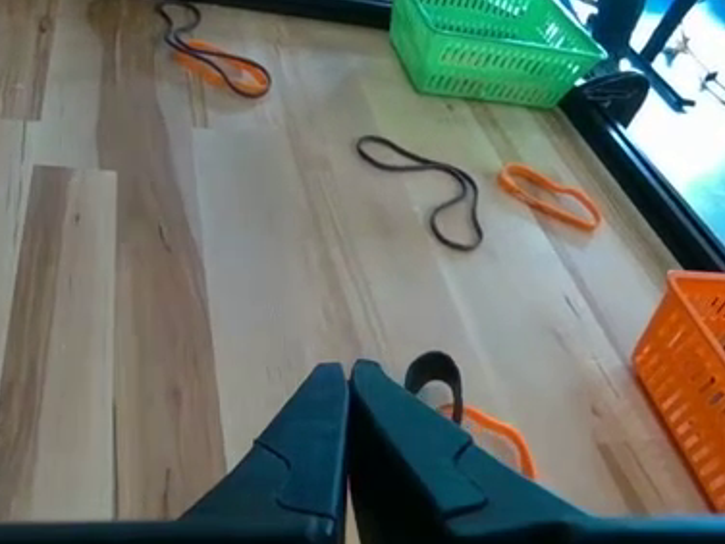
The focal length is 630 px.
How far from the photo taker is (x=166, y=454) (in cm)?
23.7

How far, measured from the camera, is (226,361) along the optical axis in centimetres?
27.6

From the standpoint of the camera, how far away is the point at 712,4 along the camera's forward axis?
4.038 meters

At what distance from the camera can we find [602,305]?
1.263 ft

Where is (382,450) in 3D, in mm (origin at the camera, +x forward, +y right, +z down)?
(77, 2, 22)

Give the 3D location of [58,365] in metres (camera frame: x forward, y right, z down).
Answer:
(0.247, -0.126, 0.039)

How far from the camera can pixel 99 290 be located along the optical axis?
0.280 meters

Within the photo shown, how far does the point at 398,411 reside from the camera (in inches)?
3.28

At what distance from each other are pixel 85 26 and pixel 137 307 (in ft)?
0.857

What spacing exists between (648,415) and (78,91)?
0.375 m

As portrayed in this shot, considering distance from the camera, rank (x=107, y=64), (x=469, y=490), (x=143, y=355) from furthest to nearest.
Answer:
(x=107, y=64) > (x=143, y=355) > (x=469, y=490)

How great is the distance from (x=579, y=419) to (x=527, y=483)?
10.68 inches

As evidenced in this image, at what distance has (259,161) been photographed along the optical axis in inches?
15.04

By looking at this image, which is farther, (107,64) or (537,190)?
(537,190)

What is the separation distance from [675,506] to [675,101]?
118.58 inches

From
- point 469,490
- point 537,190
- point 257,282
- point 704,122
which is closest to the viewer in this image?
point 469,490

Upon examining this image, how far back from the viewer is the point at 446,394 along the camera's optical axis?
0.302 meters

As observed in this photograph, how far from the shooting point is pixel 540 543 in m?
0.043

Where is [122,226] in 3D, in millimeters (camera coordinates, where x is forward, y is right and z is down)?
(311, -124, -23)

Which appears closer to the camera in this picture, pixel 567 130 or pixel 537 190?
pixel 537 190

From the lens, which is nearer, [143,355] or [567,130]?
[143,355]

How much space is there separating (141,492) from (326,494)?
191 millimetres

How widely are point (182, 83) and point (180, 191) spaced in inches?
4.44
